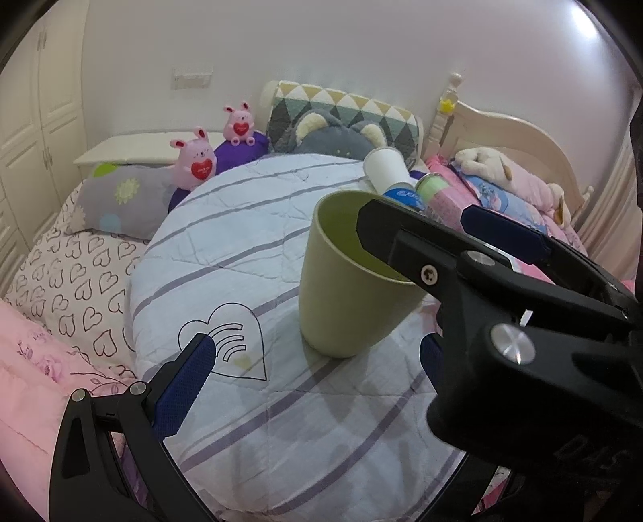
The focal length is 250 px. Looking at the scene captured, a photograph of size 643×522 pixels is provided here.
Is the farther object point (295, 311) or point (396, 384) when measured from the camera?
point (295, 311)

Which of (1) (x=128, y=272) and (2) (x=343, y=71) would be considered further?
(2) (x=343, y=71)

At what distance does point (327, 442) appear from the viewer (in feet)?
0.425

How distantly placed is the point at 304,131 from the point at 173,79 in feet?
2.795

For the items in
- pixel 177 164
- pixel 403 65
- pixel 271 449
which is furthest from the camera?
pixel 403 65

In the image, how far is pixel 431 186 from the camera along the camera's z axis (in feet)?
1.115

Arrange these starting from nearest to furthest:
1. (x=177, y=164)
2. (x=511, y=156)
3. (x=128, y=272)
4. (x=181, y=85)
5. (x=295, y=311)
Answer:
(x=295, y=311), (x=177, y=164), (x=128, y=272), (x=181, y=85), (x=511, y=156)

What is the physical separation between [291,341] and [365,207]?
0.128 meters

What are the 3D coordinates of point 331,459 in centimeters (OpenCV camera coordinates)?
(1.0, 12.4, 12.1)

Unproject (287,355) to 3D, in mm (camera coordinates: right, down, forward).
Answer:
(-21, 66, 170)

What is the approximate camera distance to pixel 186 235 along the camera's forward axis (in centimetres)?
23.1

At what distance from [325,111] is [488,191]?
79.8 centimetres

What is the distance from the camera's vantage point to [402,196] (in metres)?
0.266

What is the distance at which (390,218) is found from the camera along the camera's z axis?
0.075m

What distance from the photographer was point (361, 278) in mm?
105

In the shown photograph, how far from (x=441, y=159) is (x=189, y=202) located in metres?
1.279

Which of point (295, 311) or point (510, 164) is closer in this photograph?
point (295, 311)

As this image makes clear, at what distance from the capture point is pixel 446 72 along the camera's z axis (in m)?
0.808

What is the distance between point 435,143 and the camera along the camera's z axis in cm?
107.8

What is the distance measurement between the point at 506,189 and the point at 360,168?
3.432ft

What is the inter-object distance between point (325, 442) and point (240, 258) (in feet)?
0.564

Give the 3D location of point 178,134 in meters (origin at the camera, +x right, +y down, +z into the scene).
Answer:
(-0.761, -0.719, 1.082)

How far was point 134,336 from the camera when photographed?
6.23 inches
